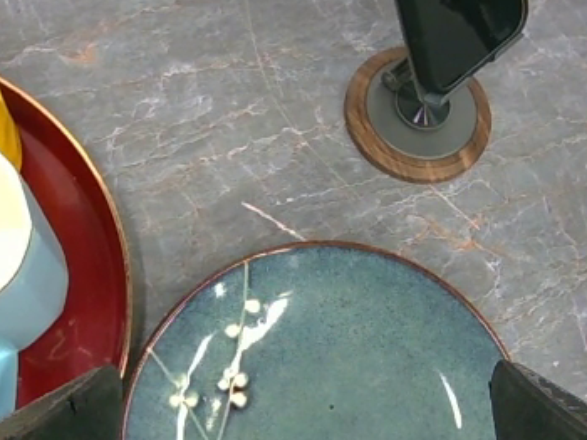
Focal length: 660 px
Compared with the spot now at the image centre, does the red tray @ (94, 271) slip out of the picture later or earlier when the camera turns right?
Earlier

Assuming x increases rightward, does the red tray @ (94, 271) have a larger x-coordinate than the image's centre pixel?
No

